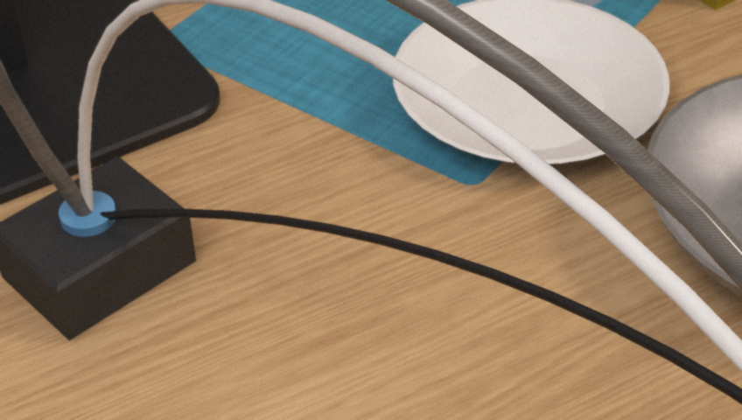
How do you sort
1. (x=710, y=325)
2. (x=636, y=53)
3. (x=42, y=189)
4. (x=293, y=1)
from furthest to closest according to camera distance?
(x=293, y=1)
(x=636, y=53)
(x=42, y=189)
(x=710, y=325)

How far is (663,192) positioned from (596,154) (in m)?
0.34

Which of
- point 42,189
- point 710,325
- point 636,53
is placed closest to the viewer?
point 710,325

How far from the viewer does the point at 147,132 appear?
720 millimetres

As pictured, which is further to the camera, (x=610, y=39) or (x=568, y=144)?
(x=610, y=39)

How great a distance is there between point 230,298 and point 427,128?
13.8 cm

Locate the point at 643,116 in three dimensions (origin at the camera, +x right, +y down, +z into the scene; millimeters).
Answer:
(142, -48, 708)

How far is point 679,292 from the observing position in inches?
13.31

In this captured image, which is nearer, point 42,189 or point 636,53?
point 42,189

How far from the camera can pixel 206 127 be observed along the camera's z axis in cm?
73.7

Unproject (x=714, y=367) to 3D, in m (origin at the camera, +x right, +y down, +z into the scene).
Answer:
(0.153, 0.070, 0.609)

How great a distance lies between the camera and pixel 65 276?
60.5 cm

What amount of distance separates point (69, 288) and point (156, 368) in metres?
0.05

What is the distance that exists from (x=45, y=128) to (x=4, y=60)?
2.25 inches

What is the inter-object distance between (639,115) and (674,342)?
0.472 feet

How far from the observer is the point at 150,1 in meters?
0.49

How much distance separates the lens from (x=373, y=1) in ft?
2.70

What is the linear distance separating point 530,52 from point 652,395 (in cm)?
24.8

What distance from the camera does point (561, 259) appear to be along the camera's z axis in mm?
660

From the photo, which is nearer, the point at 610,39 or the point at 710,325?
the point at 710,325

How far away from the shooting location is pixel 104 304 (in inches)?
24.72

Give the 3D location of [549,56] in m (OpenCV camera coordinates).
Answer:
(0.101, -0.087, 0.771)

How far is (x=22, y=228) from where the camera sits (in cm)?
62.8
